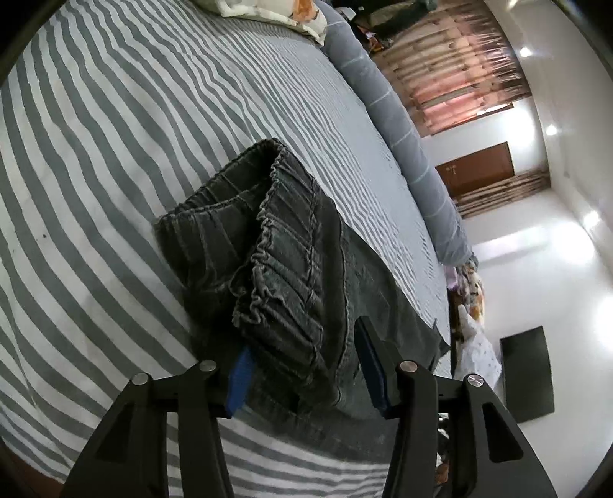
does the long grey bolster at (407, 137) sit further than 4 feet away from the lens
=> no
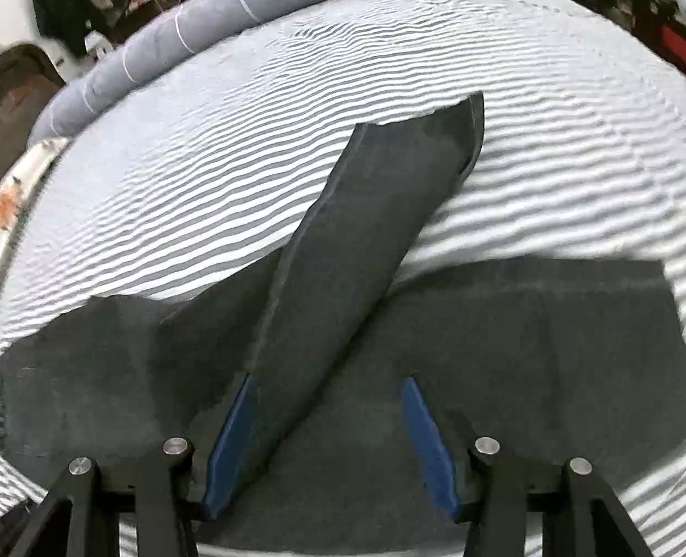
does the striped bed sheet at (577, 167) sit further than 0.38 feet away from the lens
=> yes
